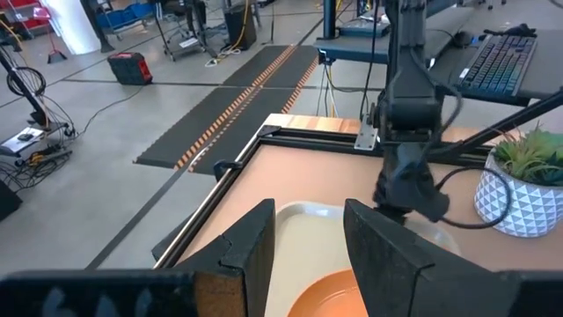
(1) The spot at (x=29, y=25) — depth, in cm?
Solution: approximately 584.0 cm
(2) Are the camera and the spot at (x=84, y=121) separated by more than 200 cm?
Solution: yes
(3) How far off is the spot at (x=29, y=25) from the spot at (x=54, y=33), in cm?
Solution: approximately 40.7 cm
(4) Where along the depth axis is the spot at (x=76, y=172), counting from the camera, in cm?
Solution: approximately 264.4 cm
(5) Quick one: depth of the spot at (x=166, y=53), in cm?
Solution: approximately 533.4 cm
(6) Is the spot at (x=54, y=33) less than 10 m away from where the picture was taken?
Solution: yes
